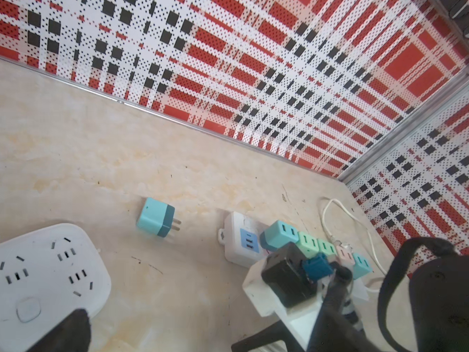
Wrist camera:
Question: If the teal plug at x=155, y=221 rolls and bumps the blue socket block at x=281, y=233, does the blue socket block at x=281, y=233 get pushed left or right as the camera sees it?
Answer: right

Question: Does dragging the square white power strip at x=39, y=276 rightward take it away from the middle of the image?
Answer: no

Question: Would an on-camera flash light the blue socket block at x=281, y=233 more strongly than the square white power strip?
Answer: no

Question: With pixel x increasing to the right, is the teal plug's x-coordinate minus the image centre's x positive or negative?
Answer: negative

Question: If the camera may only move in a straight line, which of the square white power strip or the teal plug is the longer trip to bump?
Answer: the teal plug

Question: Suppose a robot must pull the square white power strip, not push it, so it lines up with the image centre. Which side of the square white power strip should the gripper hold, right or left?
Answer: right

